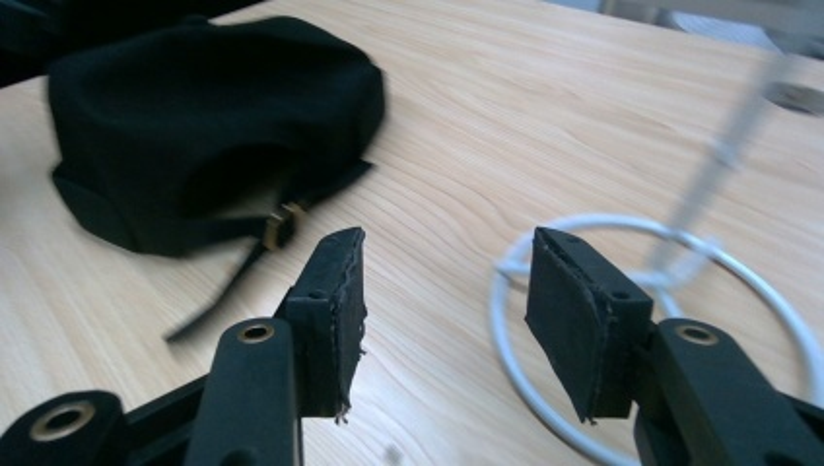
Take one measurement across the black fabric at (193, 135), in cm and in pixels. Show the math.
Real size ≈ 20.4 cm
Endpoints: (53, 173), (382, 86)
Apparent size = √((382 - 53)² + (173 - 86)²) = 340 px
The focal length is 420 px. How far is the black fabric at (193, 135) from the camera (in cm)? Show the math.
Depth = focal length × real size / apparent size = 420 × 20.4 / 340 = 25.2 cm
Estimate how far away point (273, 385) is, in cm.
5.7
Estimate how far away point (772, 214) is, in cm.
23.7
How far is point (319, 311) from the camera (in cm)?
7.0
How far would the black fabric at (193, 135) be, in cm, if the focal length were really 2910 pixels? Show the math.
Depth = focal length × real size / apparent size = 2910 × 20.4 / 340 = 174.6 cm
